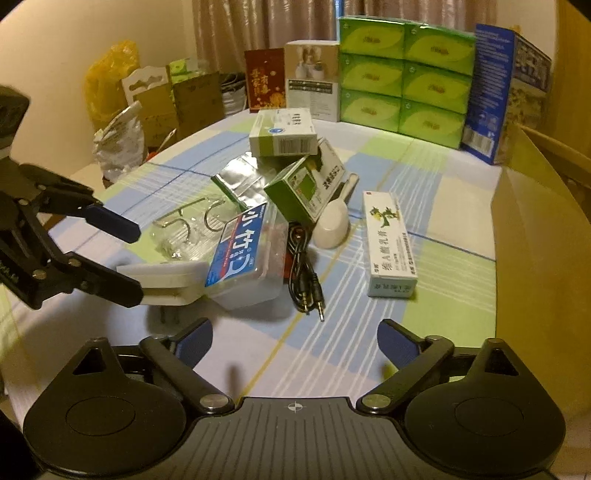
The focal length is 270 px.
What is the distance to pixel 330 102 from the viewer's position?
0.518 m

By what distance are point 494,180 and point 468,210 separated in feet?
0.487

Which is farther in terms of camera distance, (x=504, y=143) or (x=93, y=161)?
(x=93, y=161)

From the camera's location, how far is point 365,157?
40.6cm

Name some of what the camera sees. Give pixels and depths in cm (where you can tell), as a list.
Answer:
- long white ointment carton [389,243]: 22.4 cm
- coiled black audio cable [301,266]
- silver foil pouch [240,181]: 28.7 cm
- dark green carton [296,193]: 25.6 cm
- white medicine box [284,133]: 26.2 cm

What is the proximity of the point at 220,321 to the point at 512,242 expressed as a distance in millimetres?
264

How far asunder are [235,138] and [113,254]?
33.1 centimetres

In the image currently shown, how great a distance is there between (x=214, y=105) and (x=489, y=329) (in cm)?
143.3

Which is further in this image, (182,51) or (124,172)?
(182,51)

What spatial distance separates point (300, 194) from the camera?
259mm

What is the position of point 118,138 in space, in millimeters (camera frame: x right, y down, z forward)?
(-725, -487, 912)

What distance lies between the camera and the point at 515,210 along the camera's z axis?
7.92 inches

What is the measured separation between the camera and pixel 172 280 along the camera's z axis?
6.56 inches

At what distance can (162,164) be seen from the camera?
43.2 cm

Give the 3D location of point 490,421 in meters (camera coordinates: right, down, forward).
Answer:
(0.042, 0.035, 0.040)

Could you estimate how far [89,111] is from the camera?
3.537ft

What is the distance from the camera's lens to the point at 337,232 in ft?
0.858

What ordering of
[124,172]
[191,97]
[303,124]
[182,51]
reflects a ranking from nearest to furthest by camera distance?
[303,124], [124,172], [191,97], [182,51]
